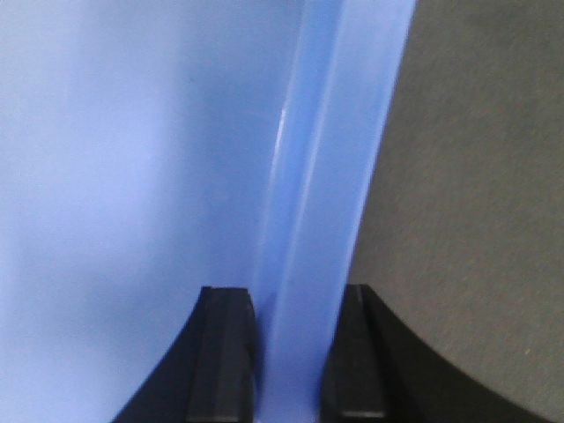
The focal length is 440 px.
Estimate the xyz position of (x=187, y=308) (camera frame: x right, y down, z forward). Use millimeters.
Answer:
(-35, 41, 160)

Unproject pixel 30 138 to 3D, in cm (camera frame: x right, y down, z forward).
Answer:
(-8.3, -1.9, 14.5)

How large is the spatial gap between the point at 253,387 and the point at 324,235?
3.4 cm

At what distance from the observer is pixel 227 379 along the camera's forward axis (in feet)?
0.25

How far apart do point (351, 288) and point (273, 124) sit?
0.240ft

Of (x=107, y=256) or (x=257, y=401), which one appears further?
(x=107, y=256)

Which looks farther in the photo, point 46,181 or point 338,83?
point 46,181

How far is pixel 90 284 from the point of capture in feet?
0.51

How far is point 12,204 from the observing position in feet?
0.48

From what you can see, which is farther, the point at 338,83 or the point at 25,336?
the point at 25,336

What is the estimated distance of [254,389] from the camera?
0.08 m

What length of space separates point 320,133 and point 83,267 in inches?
4.12

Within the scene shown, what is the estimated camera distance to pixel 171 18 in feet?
0.49

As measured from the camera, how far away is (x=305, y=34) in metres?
0.15

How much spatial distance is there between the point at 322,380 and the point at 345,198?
0.125 feet

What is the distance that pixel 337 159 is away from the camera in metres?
0.10

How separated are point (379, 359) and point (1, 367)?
136 millimetres

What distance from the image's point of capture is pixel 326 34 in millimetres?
136

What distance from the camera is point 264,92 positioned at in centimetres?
15.6

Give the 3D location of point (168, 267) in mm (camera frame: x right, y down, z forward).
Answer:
(-41, 26, 158)

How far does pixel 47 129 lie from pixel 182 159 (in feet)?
0.15
